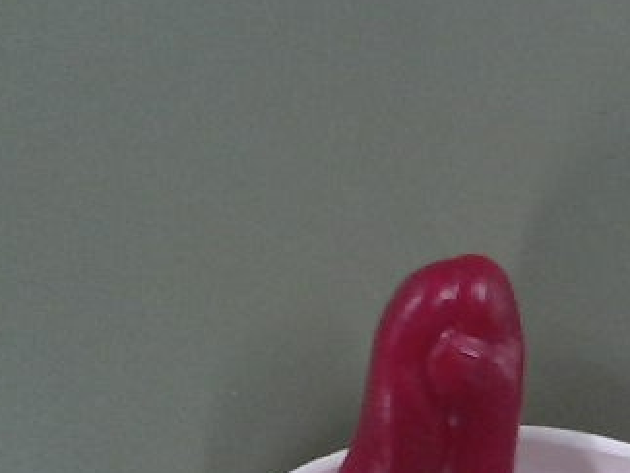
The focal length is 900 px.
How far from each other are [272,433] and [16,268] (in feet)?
0.246

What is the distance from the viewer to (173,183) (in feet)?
0.728

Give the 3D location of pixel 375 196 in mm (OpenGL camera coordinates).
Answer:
(14, 9, -214)

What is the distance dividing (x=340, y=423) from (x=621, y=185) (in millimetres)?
88

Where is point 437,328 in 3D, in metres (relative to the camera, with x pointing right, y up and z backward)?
(0.021, -0.016, -0.154)

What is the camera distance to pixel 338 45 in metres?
0.215

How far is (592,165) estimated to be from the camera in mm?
206

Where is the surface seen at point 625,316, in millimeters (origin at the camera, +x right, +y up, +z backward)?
(72, -19, -205)

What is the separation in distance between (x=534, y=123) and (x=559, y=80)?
11 millimetres

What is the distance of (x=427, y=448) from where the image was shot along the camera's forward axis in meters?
0.155

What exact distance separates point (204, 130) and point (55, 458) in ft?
0.293

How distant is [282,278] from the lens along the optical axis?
0.716 feet

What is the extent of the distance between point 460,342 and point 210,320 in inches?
3.32

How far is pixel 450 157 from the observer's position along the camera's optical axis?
0.211 m

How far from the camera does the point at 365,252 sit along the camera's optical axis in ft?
0.705

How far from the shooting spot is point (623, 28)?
205 millimetres

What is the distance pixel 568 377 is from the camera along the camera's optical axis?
0.207 m

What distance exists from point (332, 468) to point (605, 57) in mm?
112
